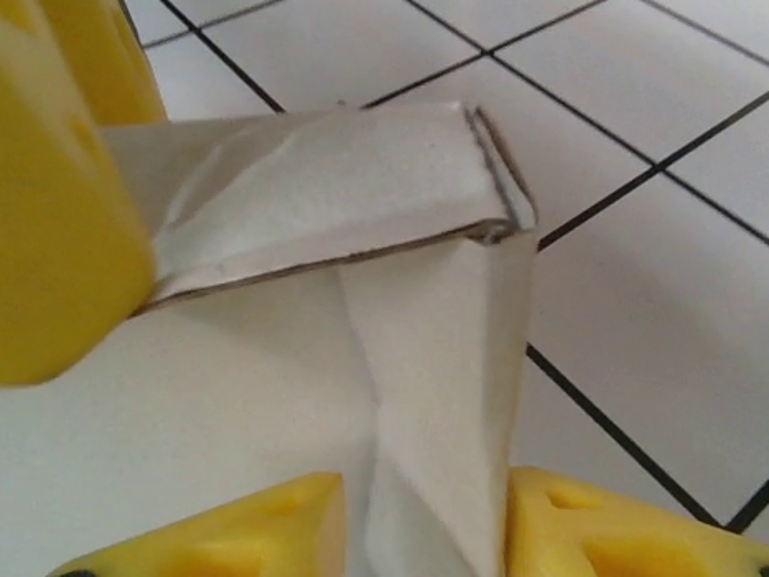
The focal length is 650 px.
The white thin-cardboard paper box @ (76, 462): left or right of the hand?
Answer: For the white thin-cardboard paper box @ (76, 462), it's left.
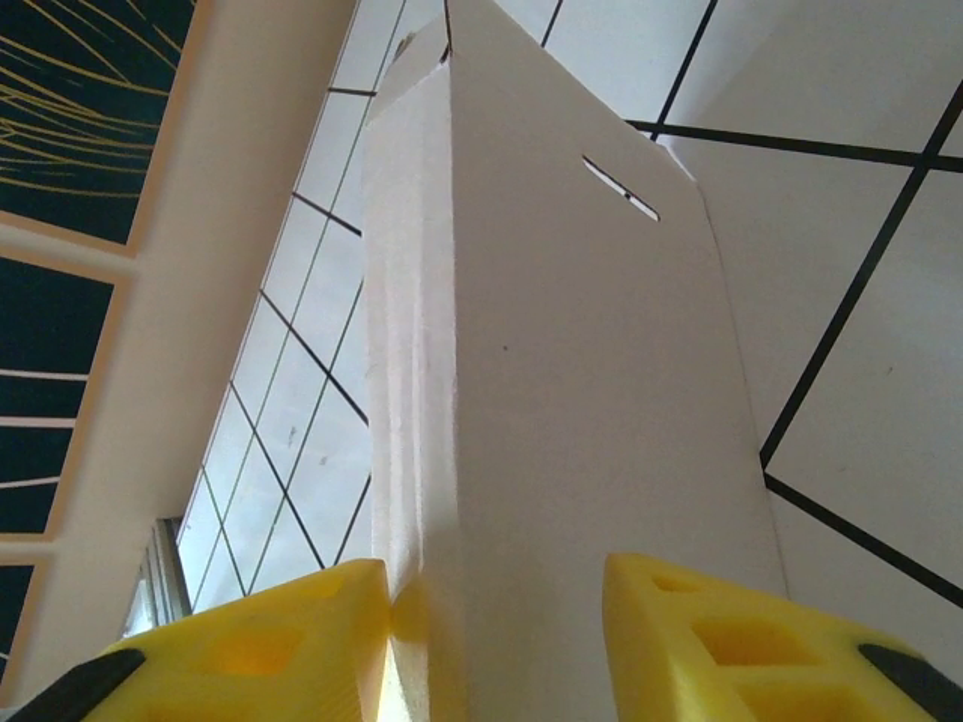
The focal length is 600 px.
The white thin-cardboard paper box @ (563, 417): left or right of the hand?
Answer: For the white thin-cardboard paper box @ (563, 417), it's right.
